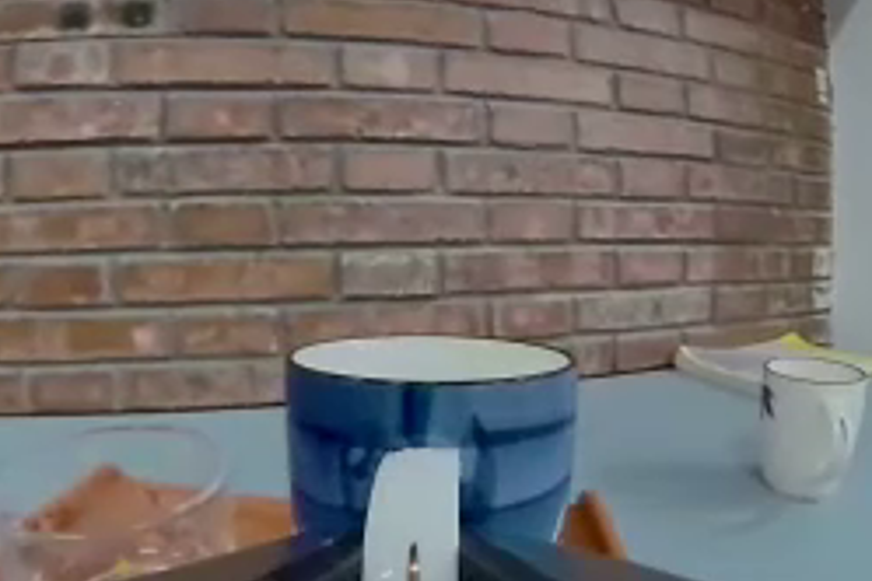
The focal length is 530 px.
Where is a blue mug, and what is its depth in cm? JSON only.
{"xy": [428, 425], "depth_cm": 11.3}
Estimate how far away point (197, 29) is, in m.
0.518
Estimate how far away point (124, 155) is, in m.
0.512
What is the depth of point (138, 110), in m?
0.511
